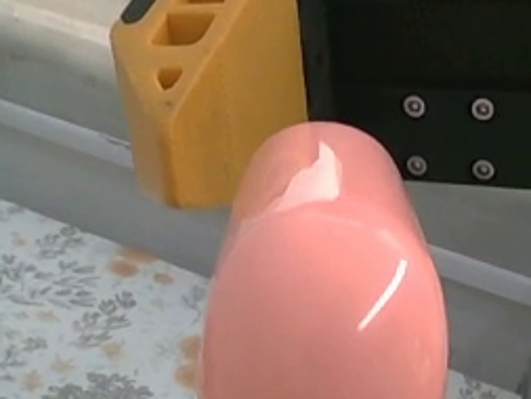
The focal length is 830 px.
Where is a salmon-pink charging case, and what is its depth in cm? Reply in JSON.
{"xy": [326, 343], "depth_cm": 6.2}
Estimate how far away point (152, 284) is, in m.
0.743
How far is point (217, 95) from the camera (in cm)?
14.0
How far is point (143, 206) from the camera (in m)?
0.909
